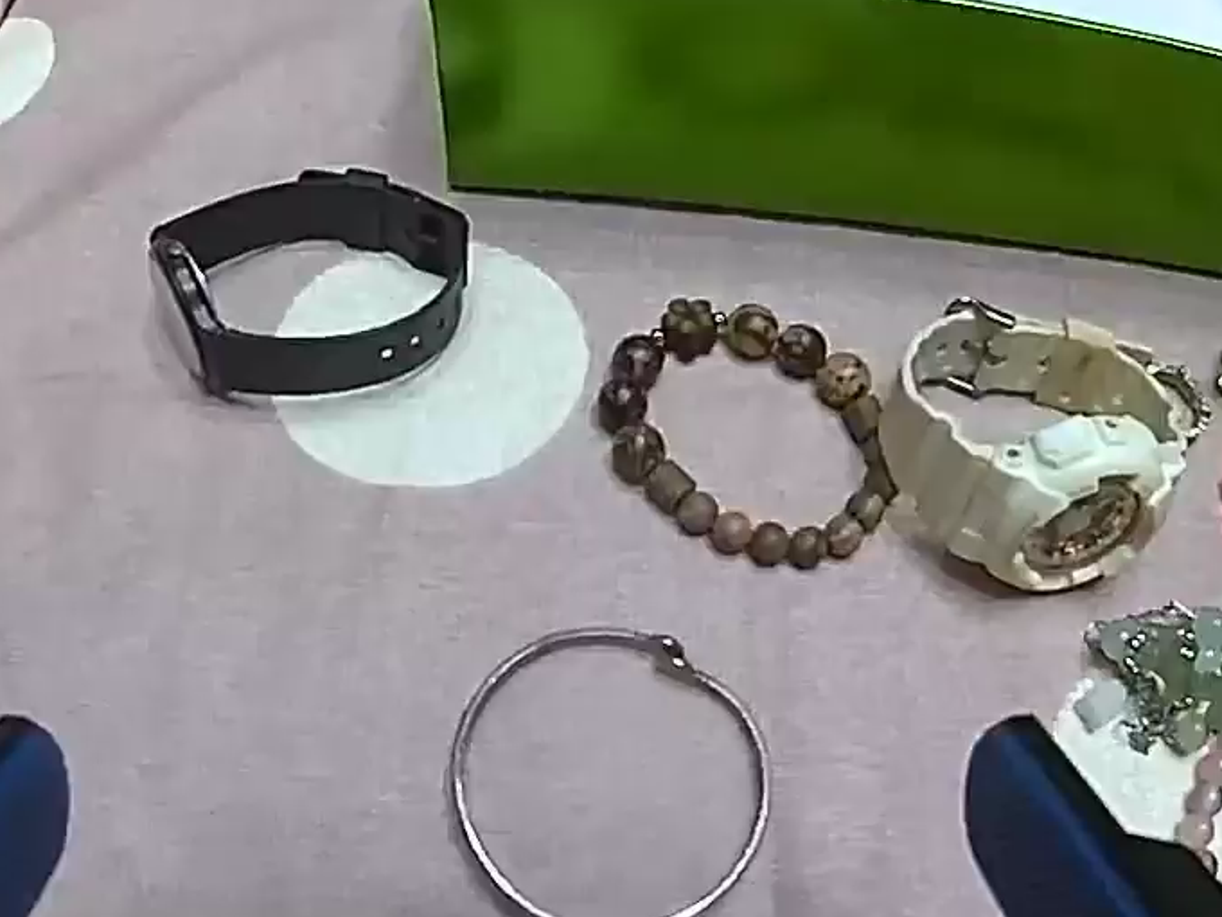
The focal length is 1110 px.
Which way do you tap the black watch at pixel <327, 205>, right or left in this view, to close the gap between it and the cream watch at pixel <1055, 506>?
Right
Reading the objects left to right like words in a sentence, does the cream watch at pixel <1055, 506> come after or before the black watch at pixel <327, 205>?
After
